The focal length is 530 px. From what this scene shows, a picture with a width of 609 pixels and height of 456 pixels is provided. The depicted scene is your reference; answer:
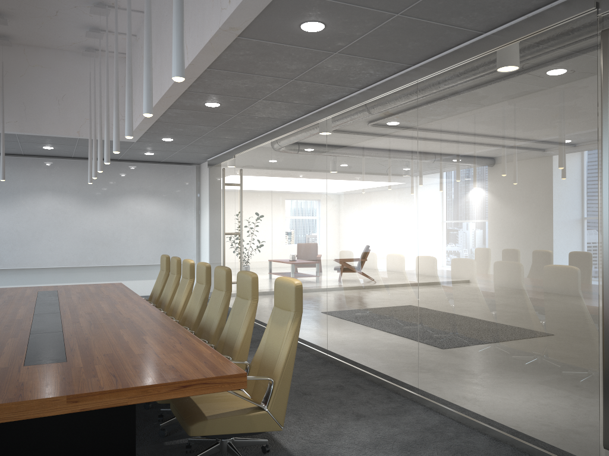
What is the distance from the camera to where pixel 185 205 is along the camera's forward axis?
43.4ft

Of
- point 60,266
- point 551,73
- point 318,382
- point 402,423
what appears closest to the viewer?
point 551,73

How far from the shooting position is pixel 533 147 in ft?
13.7

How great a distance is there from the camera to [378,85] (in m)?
6.08

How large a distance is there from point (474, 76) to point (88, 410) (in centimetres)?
405

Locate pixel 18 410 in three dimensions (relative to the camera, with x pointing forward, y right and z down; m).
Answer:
(2.78, -1.51, 0.97)

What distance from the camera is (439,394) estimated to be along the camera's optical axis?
5170 mm

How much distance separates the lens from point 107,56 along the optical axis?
651cm

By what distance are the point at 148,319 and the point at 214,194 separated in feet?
23.3

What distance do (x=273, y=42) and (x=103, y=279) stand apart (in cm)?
948

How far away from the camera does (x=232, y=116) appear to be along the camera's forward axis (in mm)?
7879

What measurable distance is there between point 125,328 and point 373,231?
9.67ft

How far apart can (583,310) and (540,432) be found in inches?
42.0

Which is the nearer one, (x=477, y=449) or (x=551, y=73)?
(x=551, y=73)

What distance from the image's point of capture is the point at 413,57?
5.22 m

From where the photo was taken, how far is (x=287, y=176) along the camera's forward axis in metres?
8.48

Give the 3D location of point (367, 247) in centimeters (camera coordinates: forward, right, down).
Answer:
(635, 76, 23)

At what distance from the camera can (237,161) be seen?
10.7 metres

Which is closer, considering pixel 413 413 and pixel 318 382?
pixel 413 413

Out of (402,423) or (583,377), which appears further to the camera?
(402,423)

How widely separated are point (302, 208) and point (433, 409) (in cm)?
370

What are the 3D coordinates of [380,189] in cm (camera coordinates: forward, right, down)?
(609, 88, -45)

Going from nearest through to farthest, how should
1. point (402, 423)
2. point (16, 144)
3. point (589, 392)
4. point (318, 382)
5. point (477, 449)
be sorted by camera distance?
point (589, 392)
point (477, 449)
point (402, 423)
point (318, 382)
point (16, 144)
